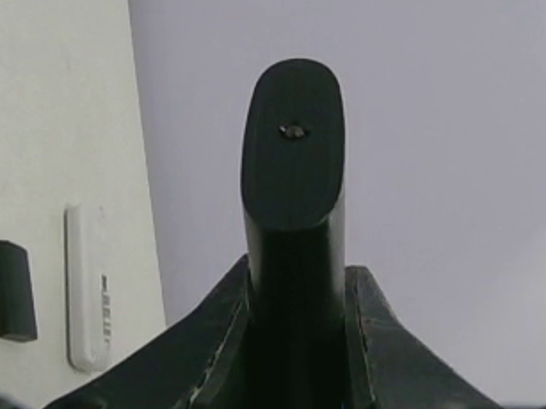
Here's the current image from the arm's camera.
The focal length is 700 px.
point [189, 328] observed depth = 10.4 centimeters
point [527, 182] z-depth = 85.9 centimeters
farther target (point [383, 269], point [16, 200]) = Point [383, 269]
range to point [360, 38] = 91.5 centimeters
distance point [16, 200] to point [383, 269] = 48.1 centimeters
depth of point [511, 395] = 81.9 centimeters
